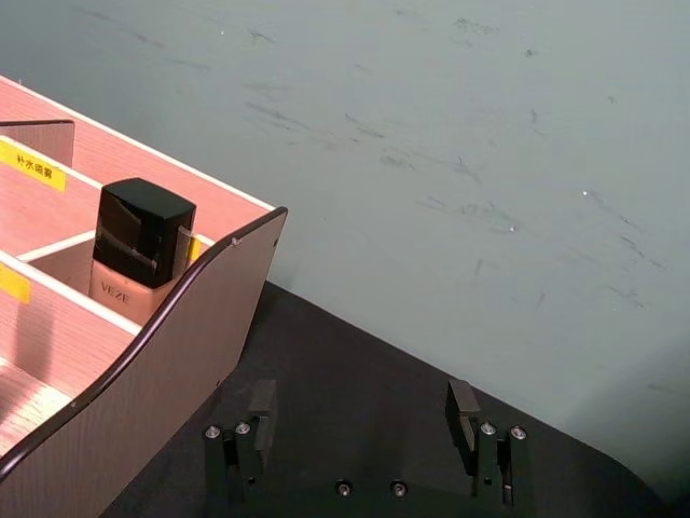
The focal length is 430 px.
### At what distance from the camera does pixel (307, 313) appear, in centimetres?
42.3

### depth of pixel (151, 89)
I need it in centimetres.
43.4

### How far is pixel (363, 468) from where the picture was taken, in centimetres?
29.0

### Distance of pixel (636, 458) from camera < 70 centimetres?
yes

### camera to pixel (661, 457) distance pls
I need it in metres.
0.406

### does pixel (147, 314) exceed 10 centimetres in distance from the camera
yes

